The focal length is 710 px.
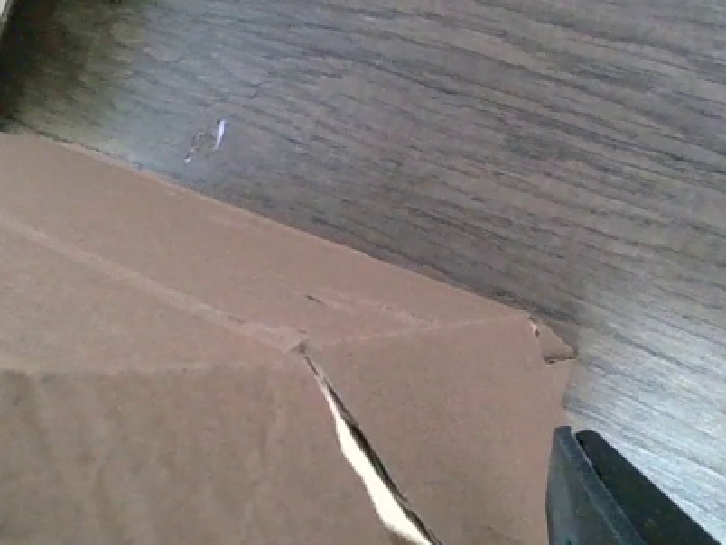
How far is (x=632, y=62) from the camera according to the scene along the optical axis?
20.4 cm

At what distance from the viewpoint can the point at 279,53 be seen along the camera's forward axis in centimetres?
26.8

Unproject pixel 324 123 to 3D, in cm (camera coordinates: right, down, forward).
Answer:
(-1.4, -5.4, 25.5)

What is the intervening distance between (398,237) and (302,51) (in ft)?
0.276

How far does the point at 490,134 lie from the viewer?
8.82 inches

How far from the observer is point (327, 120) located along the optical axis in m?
0.254

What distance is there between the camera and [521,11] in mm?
223

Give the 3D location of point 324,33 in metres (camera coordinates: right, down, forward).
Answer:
(-0.014, -0.090, 0.259)

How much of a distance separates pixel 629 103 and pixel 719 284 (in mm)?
59

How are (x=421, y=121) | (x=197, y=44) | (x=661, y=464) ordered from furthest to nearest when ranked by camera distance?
(x=197, y=44), (x=421, y=121), (x=661, y=464)

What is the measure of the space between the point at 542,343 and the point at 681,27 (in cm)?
10.3

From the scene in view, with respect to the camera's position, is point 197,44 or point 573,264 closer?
point 573,264

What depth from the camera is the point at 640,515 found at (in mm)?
67

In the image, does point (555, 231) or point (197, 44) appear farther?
point (197, 44)

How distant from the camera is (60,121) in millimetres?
323

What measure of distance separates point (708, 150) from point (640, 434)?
3.24 inches

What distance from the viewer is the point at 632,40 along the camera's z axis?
205 mm

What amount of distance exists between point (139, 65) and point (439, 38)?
140 mm

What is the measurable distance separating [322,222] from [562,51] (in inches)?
3.94

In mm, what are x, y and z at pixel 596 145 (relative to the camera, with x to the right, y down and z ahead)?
(71, -39, 207)

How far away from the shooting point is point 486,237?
0.222 metres

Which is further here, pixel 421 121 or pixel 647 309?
pixel 421 121

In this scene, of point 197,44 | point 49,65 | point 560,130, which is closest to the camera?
point 560,130
